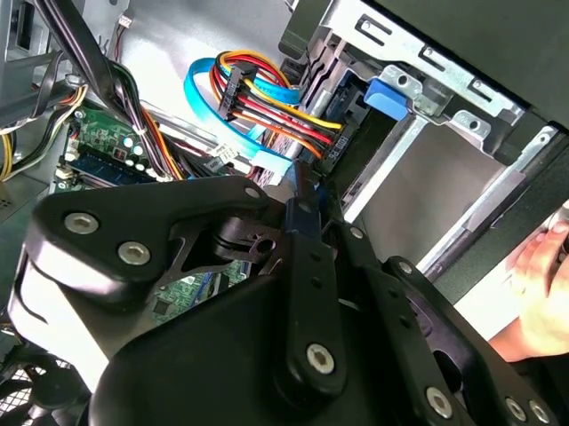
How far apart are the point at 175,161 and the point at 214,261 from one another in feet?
0.522

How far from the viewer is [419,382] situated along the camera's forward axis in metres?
0.067

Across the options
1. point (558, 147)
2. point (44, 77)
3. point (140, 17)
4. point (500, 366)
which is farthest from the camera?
point (140, 17)

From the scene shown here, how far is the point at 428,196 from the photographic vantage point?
21.8cm

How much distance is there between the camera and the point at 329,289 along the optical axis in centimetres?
8.2

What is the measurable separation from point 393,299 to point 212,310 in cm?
4.6

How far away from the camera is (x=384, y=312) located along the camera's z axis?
0.084 meters

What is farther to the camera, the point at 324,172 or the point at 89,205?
the point at 324,172

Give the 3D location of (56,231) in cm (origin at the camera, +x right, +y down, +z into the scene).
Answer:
(-4.3, 0.4, 6.5)

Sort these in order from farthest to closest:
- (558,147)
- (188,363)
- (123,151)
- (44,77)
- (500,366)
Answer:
(123,151) → (44,77) → (558,147) → (500,366) → (188,363)

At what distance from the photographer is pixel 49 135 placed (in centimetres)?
28.9

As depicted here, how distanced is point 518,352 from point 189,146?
47.3cm

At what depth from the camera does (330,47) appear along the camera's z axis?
200mm

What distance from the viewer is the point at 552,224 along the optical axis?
0.346 meters

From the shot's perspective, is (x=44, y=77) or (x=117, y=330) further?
(x=44, y=77)

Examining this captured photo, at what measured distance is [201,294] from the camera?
371 mm

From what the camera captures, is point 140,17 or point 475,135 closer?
point 475,135

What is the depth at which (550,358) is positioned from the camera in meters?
0.450

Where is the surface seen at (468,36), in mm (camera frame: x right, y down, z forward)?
(60, -56, 112)

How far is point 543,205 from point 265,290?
125 millimetres

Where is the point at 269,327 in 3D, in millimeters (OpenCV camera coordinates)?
(-3, 25, 75)

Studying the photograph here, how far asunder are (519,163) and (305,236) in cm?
10.1

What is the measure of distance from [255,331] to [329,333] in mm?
15
